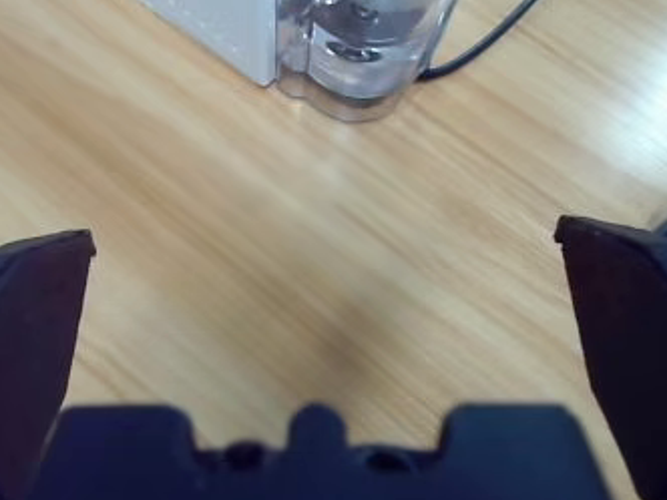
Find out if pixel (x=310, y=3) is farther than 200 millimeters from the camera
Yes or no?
Yes.
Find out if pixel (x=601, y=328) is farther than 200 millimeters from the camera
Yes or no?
No.
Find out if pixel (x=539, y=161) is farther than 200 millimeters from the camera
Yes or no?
Yes.
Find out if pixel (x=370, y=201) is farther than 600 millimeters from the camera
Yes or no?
No.
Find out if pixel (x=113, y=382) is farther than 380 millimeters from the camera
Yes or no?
No.
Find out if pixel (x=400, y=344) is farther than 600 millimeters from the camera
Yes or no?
No.
